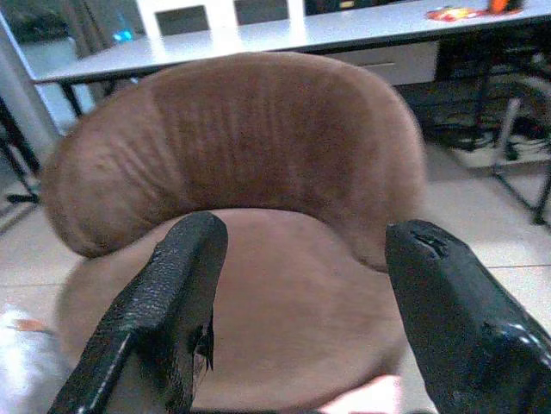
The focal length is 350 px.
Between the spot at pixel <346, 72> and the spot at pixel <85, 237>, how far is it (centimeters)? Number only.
69.1
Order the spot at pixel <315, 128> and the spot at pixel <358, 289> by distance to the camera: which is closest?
spot at pixel <358, 289>
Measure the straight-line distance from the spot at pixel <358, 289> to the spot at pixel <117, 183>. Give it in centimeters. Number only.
59.4
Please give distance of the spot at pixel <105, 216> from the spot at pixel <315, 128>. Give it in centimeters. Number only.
52.4
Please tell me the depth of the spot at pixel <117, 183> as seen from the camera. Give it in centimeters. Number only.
82.4
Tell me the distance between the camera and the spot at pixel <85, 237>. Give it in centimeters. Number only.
80.4
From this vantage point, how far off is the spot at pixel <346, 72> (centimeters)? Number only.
74.0
